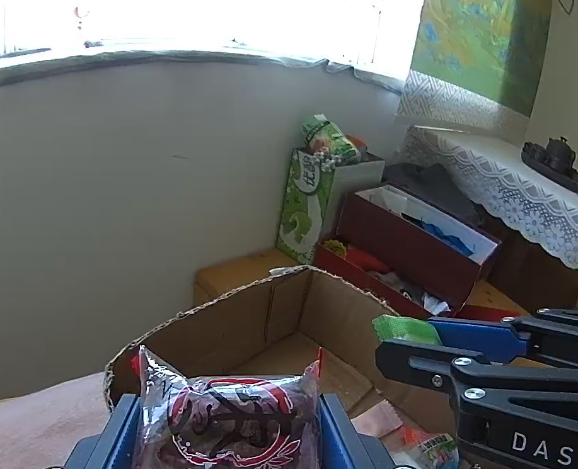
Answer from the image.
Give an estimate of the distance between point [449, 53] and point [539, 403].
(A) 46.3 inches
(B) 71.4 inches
A
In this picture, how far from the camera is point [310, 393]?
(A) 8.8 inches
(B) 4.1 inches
B
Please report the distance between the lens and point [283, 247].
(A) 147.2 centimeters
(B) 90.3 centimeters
B
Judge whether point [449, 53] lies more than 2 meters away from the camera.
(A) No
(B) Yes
A
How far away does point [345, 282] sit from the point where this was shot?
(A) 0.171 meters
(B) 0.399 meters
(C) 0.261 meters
C
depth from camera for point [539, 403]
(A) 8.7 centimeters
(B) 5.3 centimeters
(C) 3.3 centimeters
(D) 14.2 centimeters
A
